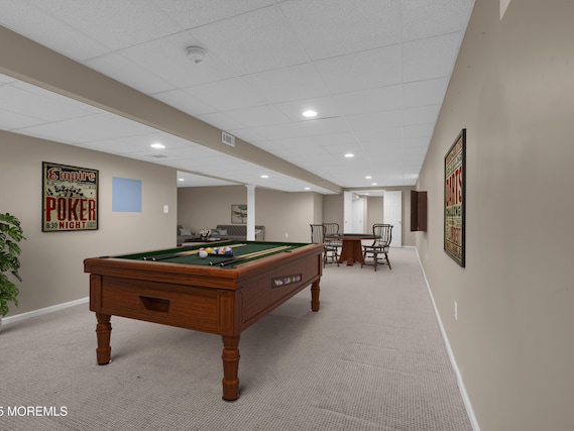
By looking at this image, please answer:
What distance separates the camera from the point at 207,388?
2077 millimetres

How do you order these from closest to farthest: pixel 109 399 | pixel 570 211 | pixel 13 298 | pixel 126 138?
pixel 570 211, pixel 109 399, pixel 13 298, pixel 126 138

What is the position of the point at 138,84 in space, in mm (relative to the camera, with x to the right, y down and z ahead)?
(-1320, -1168, 2713)

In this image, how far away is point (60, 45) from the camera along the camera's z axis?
2.10 metres

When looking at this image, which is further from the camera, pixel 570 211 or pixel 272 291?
pixel 272 291

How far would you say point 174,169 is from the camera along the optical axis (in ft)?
18.8

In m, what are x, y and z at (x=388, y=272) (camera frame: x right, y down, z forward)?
(2.12, 1.17, 6.27)

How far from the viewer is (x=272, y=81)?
103 inches

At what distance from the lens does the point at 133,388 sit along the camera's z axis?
2064mm

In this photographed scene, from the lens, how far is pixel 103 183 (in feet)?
14.6

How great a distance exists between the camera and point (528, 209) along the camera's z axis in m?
0.97

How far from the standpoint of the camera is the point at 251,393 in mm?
2012

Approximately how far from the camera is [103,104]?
2.54 meters

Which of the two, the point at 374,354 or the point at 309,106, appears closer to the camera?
the point at 374,354

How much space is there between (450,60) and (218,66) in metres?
1.77

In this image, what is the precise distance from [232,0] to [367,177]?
24.5 ft

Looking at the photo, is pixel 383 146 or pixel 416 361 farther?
pixel 383 146

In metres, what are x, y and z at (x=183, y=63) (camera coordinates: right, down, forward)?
(-0.79, -1.17, 2.33)

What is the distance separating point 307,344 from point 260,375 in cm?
66

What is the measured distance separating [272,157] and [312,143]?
1185 mm

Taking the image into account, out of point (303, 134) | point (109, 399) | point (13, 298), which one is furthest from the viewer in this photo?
point (303, 134)

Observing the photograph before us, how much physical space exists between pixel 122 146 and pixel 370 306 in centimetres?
388

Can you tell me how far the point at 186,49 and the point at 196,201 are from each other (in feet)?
32.7
